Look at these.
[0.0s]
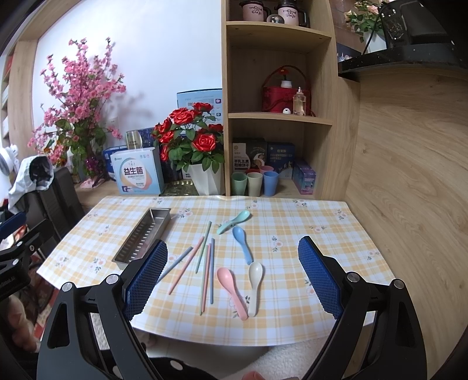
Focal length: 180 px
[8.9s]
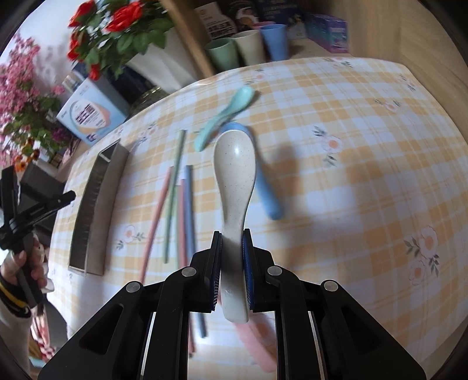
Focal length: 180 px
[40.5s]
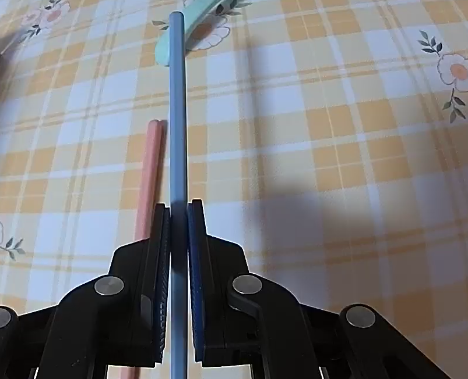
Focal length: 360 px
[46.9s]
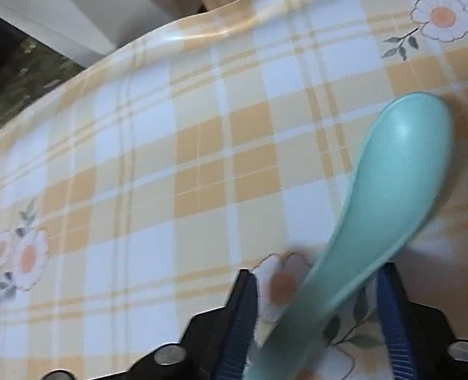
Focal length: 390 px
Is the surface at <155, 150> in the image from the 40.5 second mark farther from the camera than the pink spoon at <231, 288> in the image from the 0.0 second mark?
no

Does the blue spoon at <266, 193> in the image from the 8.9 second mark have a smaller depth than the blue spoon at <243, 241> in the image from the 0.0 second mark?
yes

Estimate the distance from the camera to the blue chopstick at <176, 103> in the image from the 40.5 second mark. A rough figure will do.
15 cm

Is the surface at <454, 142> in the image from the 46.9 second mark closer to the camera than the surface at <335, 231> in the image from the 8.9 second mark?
yes

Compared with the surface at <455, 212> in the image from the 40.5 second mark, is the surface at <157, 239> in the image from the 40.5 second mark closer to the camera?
yes

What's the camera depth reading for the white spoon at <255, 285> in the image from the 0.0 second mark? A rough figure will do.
39 cm

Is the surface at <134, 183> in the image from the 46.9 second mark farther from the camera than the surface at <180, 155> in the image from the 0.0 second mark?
no

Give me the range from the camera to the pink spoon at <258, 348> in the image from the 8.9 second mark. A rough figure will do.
12 cm

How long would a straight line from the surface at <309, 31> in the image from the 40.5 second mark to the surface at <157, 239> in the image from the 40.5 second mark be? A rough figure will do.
18 cm

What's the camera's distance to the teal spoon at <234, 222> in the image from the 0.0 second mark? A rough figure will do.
61 cm

